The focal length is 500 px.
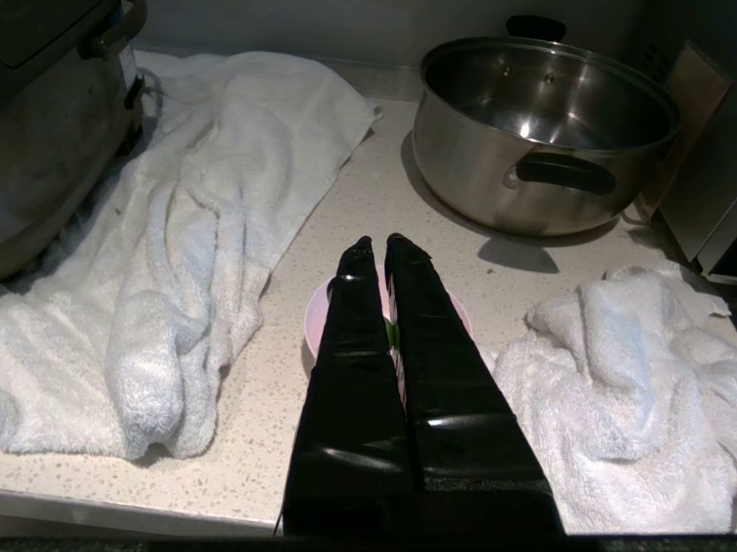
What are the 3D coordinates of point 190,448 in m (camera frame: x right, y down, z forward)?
(-0.105, 0.102, 0.290)

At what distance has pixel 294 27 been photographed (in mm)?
646

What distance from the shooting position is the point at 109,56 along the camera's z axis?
386 millimetres

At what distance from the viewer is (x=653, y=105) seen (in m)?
0.44

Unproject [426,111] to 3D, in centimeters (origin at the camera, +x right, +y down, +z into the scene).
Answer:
(5.1, -14.3, 43.8)

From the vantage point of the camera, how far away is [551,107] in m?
0.52

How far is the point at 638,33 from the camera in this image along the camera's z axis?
54.2 cm

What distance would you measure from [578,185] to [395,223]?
14.8cm

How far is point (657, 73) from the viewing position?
1.600 ft

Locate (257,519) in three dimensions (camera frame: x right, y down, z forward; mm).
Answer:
(-62, 135, 273)

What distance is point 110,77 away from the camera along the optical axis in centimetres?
41.6

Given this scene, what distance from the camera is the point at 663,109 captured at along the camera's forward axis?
0.43m

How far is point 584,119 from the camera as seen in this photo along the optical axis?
507 millimetres
